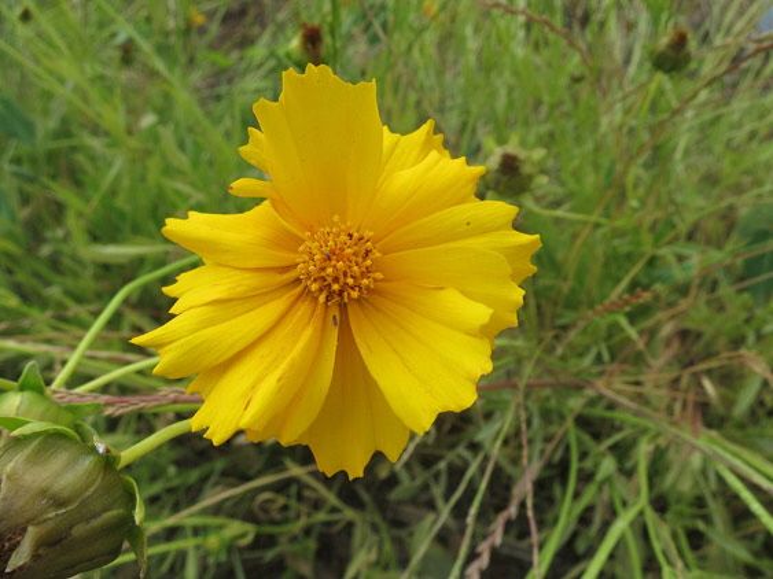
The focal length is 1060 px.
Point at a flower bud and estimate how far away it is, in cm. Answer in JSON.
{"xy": [514, 169], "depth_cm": 18.8}
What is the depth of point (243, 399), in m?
0.144
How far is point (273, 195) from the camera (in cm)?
15.4
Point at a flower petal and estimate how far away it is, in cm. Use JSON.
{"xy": [353, 417], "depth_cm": 15.4}
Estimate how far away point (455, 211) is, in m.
0.151
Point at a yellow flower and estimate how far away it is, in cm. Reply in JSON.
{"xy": [343, 283], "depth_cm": 15.7}
